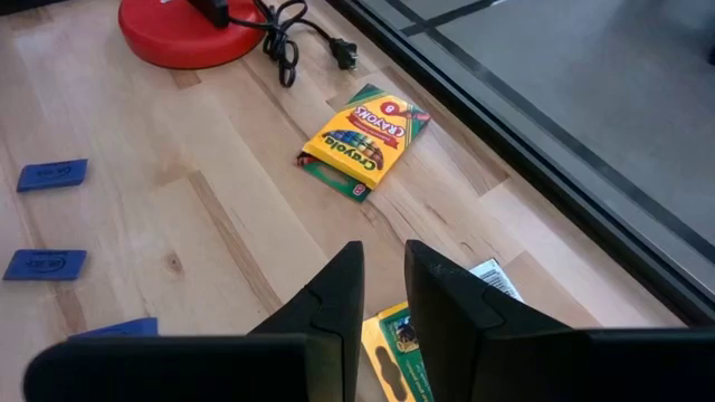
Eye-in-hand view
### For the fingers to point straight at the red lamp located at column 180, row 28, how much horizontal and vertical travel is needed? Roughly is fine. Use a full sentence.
Depth aside, aligning with the red lamp located at column 180, row 28 needs a move of 0.18 m to the left and 0.09 m up.

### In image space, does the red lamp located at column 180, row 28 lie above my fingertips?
Yes.

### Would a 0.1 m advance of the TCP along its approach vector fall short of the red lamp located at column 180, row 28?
Yes

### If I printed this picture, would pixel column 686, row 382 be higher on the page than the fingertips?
No.

